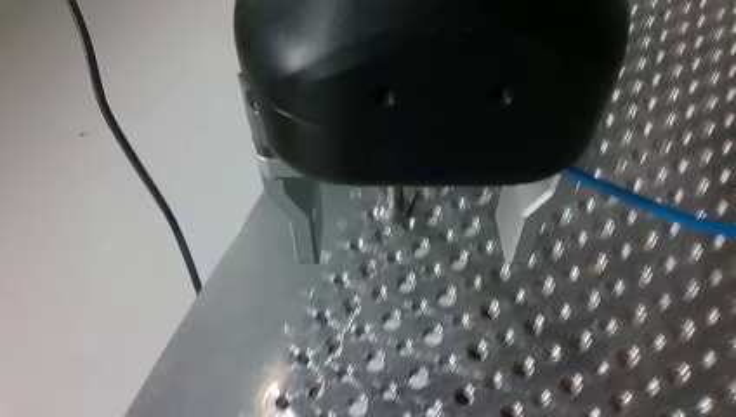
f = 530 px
front-most of pixel (124, 231), pixel (65, 113) = pixel (124, 231)
pixel (113, 164) depth estimate (centimetres) = 109.5
estimated 3D distance, pixel (696, 273) to pixel (70, 91) (centimetres) = 134.5
pixel (696, 273) depth estimate (centimetres) = 24.6
camera-to-pixel (200, 221) distance (centimetres) = 99.5
